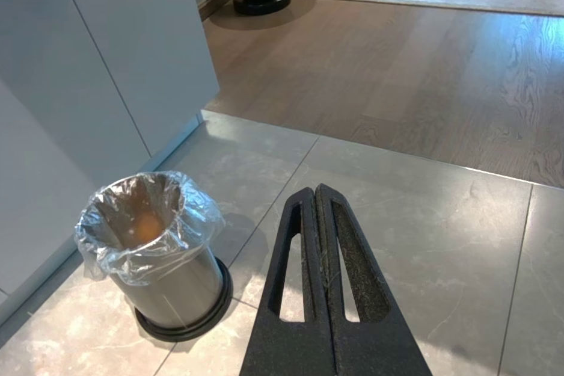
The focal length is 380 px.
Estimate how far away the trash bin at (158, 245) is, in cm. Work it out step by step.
Physical span ≈ 35.7 cm
Edge pixels: (99, 189), (225, 309)
Span in pixels = √((225 − 99)² + (309 − 189)²) = 174 px
Distance = focal length × physical span / span in pixels = 380 × 35.7 / 174 = 78.0 cm
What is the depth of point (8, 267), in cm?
81.3
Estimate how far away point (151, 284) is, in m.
0.67
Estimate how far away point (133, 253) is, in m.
0.61
